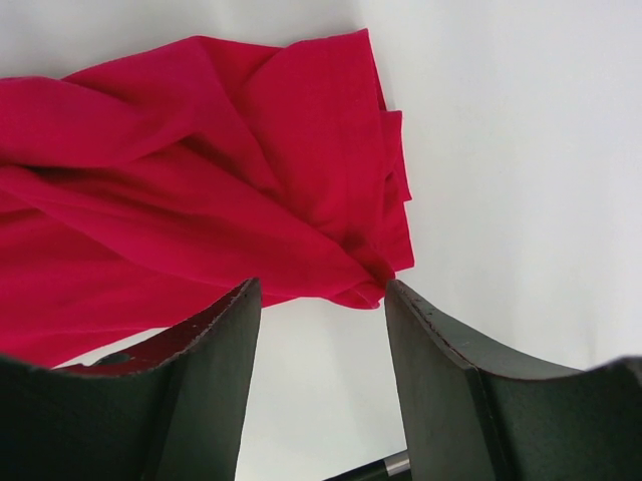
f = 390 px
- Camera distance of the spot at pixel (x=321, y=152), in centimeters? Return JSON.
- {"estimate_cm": 22.9}
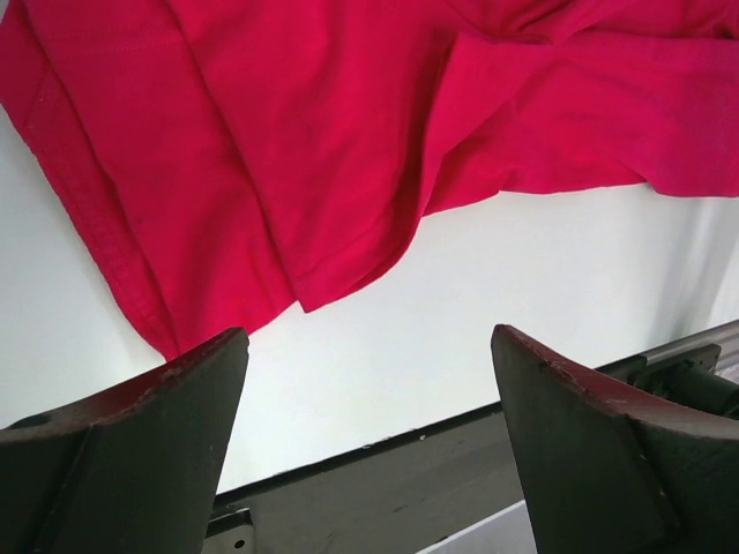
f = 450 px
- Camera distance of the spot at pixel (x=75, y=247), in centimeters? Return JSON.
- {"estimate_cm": 19.1}
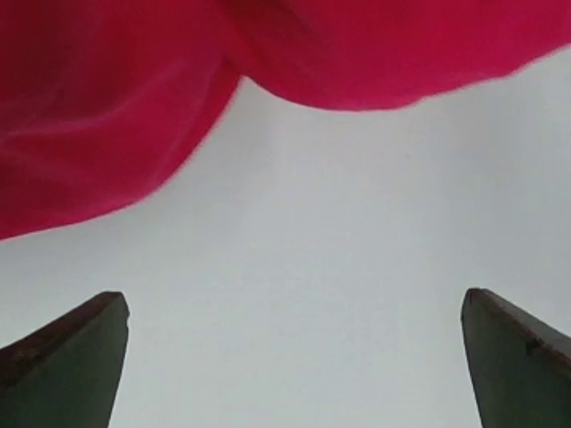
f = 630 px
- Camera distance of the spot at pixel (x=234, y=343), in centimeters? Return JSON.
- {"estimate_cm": 23.4}
